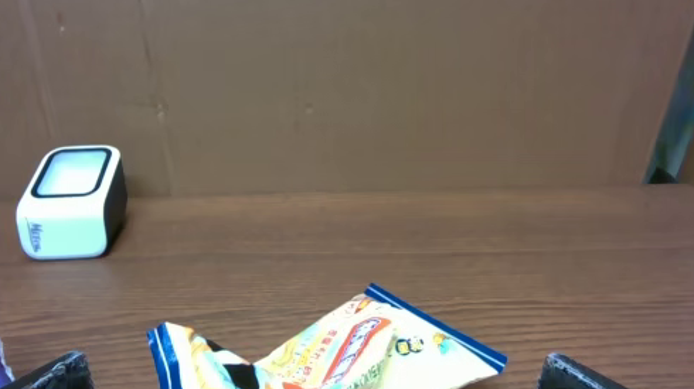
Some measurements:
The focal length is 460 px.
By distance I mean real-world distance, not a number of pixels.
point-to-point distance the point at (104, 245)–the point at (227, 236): 13.2 cm
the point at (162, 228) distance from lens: 53.6 cm
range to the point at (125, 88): 57.0 cm
